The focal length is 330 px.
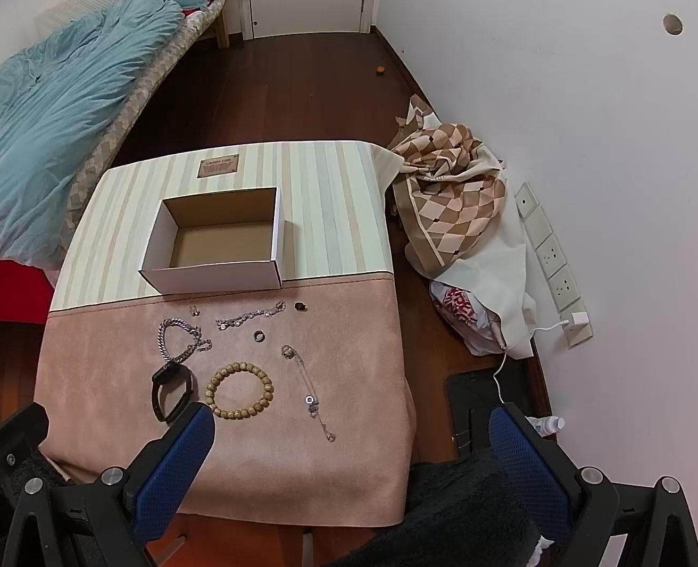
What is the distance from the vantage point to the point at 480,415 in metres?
0.762

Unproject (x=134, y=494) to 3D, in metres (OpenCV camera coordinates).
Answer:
(-0.052, 0.049, 0.054)

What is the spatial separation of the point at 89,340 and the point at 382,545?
481mm

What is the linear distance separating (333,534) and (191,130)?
163.4 cm

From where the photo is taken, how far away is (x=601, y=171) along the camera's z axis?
0.499 m

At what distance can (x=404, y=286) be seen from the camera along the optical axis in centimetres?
94.3

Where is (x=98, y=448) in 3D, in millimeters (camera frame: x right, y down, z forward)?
(-338, 210, 300)

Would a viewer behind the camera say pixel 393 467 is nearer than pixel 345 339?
Yes

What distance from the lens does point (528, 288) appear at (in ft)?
2.650

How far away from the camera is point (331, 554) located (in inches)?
23.27

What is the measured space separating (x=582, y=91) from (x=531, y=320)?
587 mm

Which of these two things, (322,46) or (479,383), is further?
(322,46)

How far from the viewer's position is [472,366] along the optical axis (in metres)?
0.838

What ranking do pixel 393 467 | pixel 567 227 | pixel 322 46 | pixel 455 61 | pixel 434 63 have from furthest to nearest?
pixel 322 46
pixel 434 63
pixel 455 61
pixel 567 227
pixel 393 467

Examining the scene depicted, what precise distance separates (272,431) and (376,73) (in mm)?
1886

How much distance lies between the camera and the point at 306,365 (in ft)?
1.255

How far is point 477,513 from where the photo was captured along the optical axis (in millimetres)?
261

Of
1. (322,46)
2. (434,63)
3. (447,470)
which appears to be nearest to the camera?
(447,470)

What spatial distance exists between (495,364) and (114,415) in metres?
0.894

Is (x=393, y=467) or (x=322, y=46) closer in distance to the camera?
(x=393, y=467)

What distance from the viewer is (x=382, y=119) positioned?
1.363 metres

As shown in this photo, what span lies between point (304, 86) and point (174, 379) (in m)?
1.605

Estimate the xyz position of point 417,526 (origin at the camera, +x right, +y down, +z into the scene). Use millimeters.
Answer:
(73, 256, 272)
